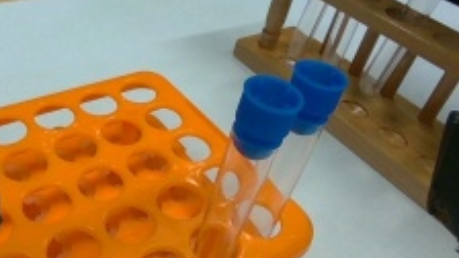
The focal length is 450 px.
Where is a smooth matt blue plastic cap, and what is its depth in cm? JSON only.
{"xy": [271, 101], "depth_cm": 11.7}
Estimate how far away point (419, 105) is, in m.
0.337
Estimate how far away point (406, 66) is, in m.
0.300
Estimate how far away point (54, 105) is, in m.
0.209
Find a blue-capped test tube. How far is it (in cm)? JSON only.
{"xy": [316, 15], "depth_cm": 30.8}
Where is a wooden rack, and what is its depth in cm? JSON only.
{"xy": [388, 130], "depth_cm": 28.7}
